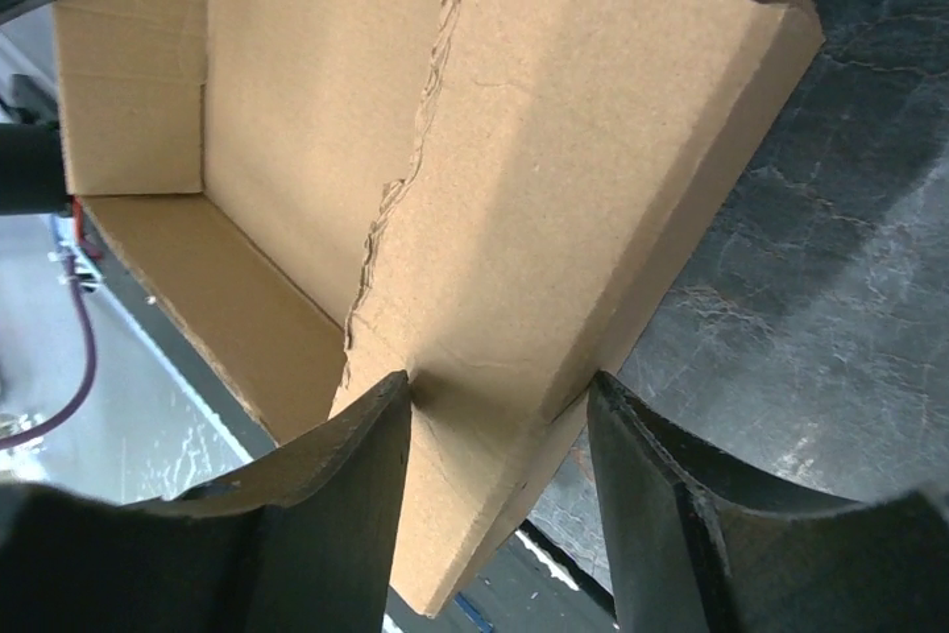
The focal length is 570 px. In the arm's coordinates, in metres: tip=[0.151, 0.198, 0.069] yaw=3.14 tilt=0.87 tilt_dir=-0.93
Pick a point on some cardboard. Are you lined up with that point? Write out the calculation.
Cardboard: at (455, 164)
Going straight down, the gripper lands at: (498, 382)
Gap right in the picture ≈ -0.005 m
Gap up in the picture ≈ 0.055 m
Picture right, in the arm's axes = (cos(yaw), sin(yaw)) = (cos(3.14), sin(3.14)) = (-1.000, 0.002)
Picture up, in the arm's axes = (-sin(yaw), cos(yaw)) = (-0.002, -1.000)
Move = gap right × picture right + gap up × picture up = -0.005 × (-1.000, 0.002) + 0.055 × (-0.002, -1.000) = (0.005, -0.055) m
New position = tip + move = (0.151, 0.198) + (0.005, -0.055) = (0.156, 0.143) m
Length of the move = √(0.005² + (-0.055)²) = 0.055 m
Lined up (within 0.02 m)? 0.055 ≥ 0.02, so no
